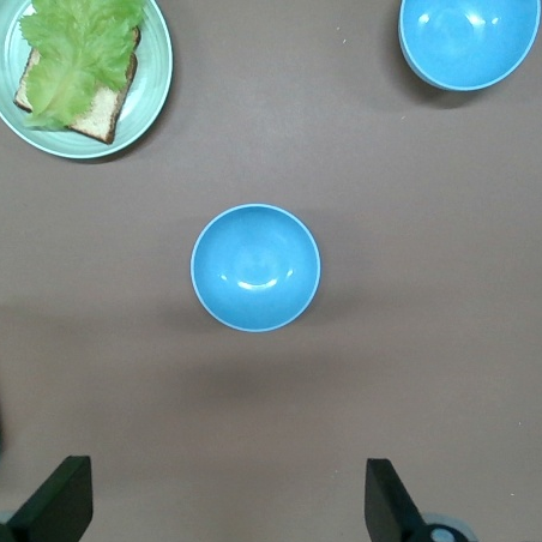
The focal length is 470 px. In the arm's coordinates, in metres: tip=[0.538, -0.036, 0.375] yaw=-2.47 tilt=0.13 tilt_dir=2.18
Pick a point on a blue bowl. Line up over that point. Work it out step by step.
Blue bowl: at (254, 263)
Going straight down, the gripper lands at: (253, 279)
Gap right in the picture ≈ 0.002 m
Gap up in the picture ≈ 0.017 m
Picture right, in the arm's axes = (cos(yaw), sin(yaw)) = (cos(-2.47), sin(-2.47)) = (-0.783, -0.622)
Picture up, in the arm's axes = (-sin(yaw), cos(yaw)) = (0.622, -0.783)
Move = gap right · picture right + gap up · picture up = 0.002 · (-0.783, -0.622) + 0.017 · (0.622, -0.783) = (0.009, -0.015) m
Goal = tip + move = (0.538, -0.036) + (0.009, -0.015) = (0.547, -0.051) m
Length of the move = √(0.009² + (-0.015)²) = 0.017 m
Lined up already (within 0.02 m)? 0.017 < 0.02, so yes
